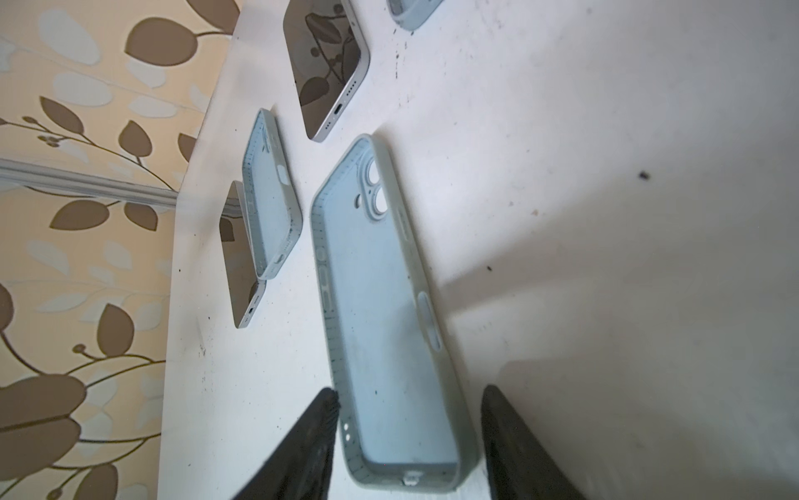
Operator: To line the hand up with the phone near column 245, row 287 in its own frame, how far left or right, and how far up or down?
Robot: left 154 millimetres / down 67 millimetres
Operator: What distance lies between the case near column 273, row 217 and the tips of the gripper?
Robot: 207 millimetres
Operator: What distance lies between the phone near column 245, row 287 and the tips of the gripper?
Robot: 232 millimetres
